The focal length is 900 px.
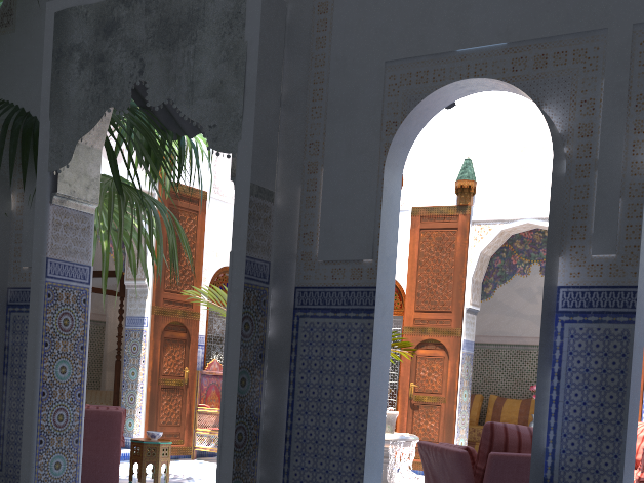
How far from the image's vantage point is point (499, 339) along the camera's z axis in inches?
415

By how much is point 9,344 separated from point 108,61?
1577 millimetres

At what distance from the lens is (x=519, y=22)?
346 cm

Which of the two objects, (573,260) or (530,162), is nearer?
(573,260)

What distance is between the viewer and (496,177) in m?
8.43

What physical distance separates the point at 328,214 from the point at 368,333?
1.74 ft

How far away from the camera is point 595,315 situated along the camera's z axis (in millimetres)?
3117

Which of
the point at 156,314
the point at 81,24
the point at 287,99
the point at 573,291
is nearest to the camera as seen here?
the point at 573,291

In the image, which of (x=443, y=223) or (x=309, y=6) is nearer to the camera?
(x=309, y=6)

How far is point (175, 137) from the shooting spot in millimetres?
5261

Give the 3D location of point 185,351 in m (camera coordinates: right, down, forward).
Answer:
(-1.27, 1.01, 8.32)

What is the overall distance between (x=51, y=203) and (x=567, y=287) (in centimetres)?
241

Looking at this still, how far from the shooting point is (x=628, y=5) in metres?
3.26

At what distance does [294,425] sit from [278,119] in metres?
1.30

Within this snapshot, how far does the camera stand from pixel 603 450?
3009mm

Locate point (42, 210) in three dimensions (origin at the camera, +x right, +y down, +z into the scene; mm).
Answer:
(-1298, -135, 4282)

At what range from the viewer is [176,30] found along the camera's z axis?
3977mm

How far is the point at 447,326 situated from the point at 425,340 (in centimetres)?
26

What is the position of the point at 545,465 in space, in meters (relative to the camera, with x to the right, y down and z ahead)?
(0.79, 0.79, 3.11)

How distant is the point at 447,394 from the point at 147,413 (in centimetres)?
275

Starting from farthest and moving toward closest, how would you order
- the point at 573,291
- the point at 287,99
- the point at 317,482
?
the point at 287,99 → the point at 317,482 → the point at 573,291

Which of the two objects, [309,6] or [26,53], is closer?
[309,6]

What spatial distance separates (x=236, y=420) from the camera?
3.64 metres
